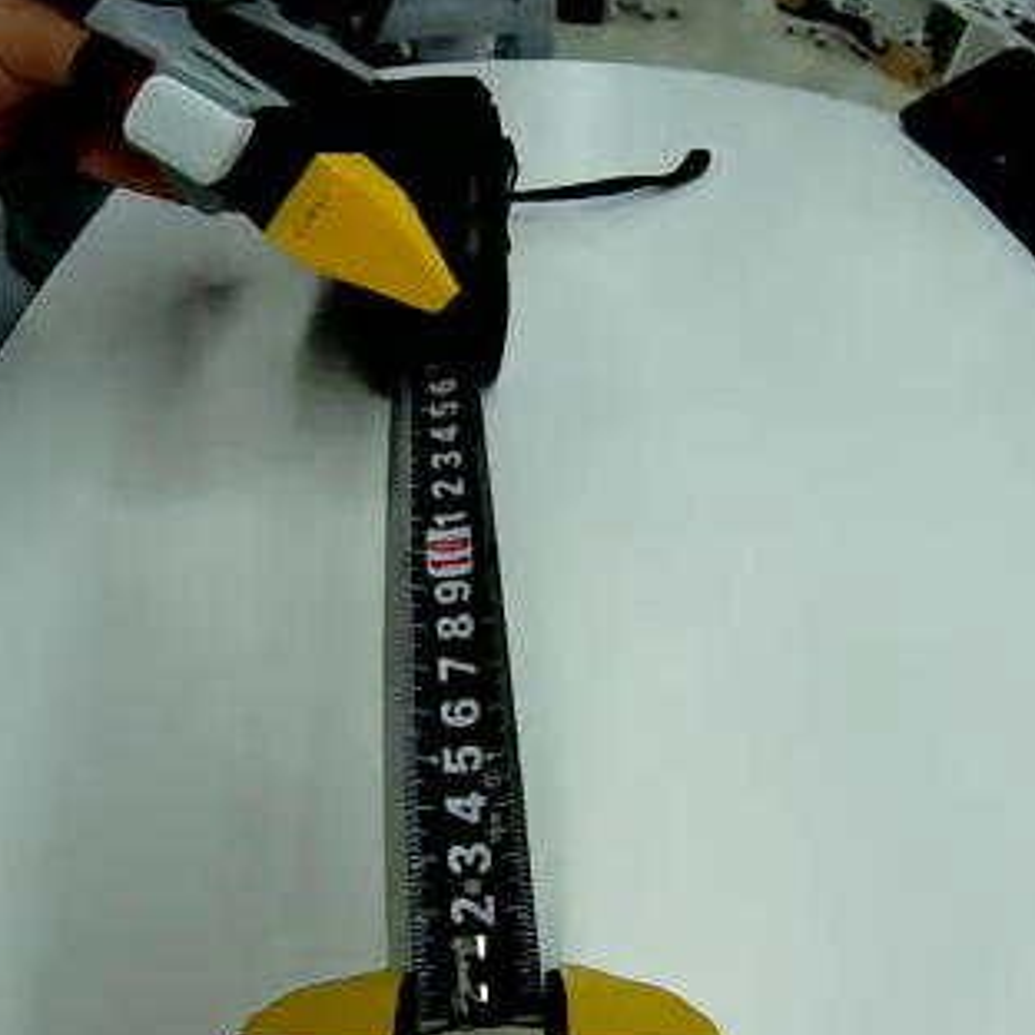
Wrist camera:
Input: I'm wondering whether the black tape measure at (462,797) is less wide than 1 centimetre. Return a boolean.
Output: false
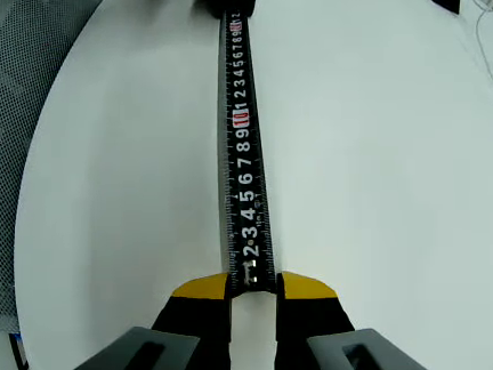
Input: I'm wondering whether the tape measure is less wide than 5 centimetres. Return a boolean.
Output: true
